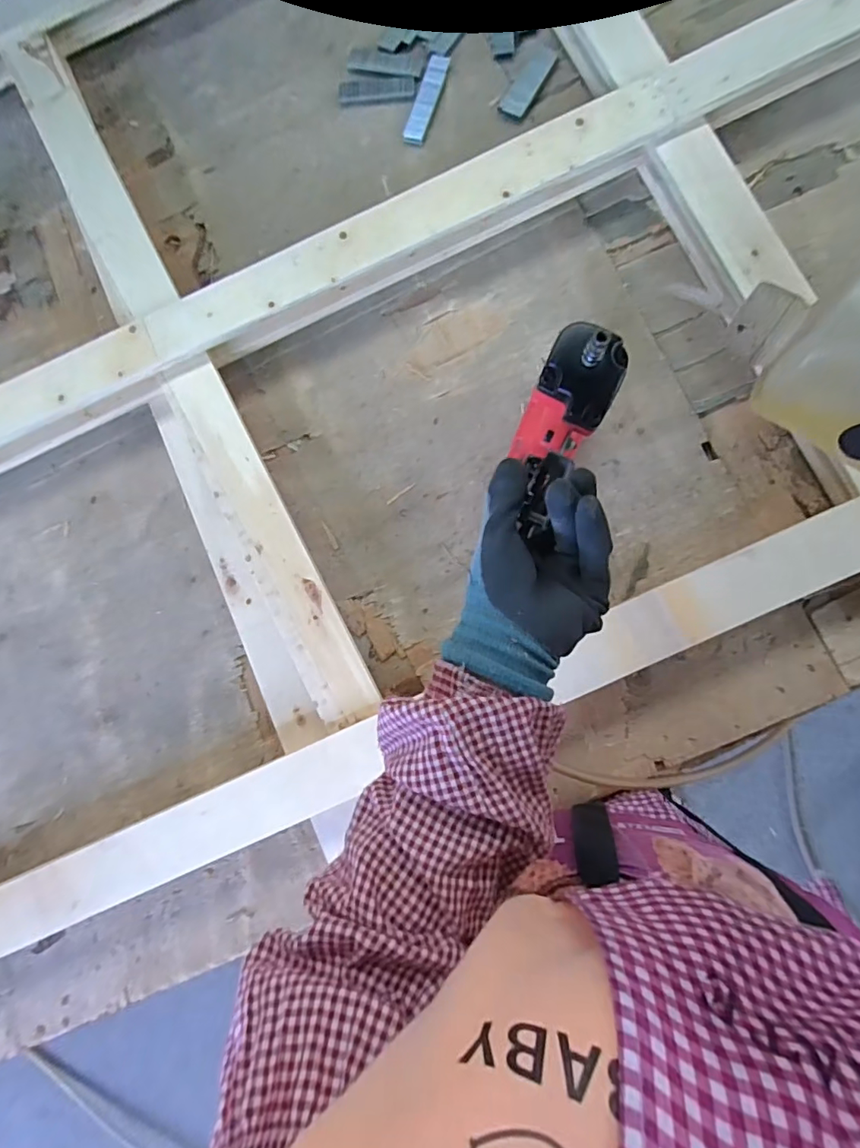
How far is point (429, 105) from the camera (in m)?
0.694
